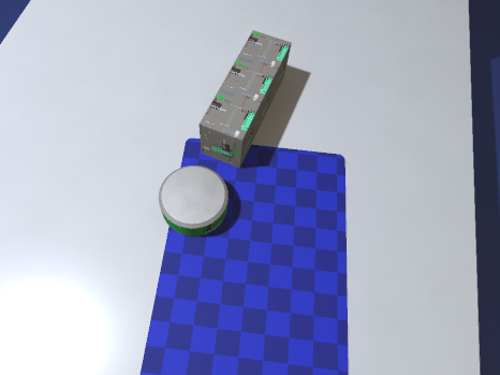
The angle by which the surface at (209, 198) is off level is 0°.
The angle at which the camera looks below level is 63°.
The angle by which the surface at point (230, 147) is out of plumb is 0°.
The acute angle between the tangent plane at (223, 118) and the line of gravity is 90°.
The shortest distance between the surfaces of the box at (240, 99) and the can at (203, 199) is 1.3 inches.
